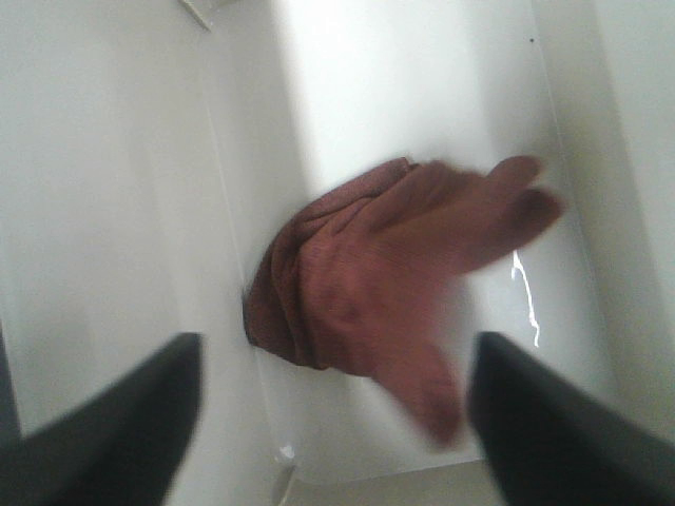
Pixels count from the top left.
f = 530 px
What's the length of the vector from the brown folded towel at <359, 286> to the spot at pixel <353, 177>?
Answer: 0.071 m
Estimate the real-world distance between the spot at pixel <301, 110> and the spot at pixel <519, 153>.
Answer: 0.139 m
The spot at pixel <243, 278> and the spot at pixel <559, 349>: distance?
Answer: 0.202 m
